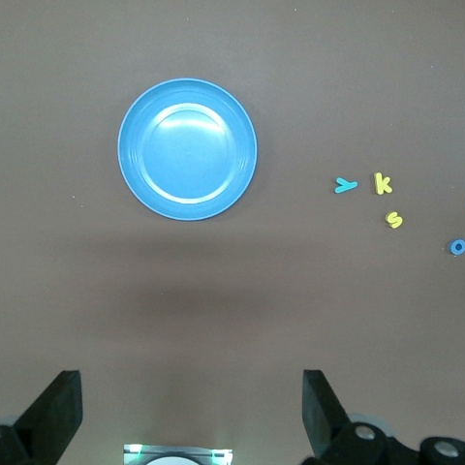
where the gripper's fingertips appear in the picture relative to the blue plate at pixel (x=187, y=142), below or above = below
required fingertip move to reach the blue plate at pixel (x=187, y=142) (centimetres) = 3 left, 16 up, 40 forward
